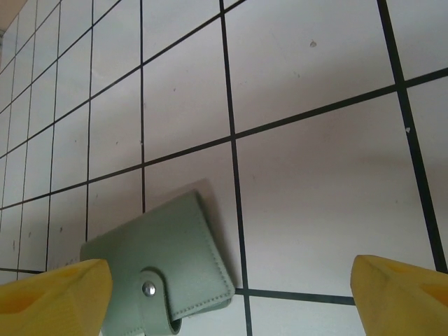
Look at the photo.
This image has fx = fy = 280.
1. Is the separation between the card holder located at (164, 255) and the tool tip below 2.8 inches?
No.
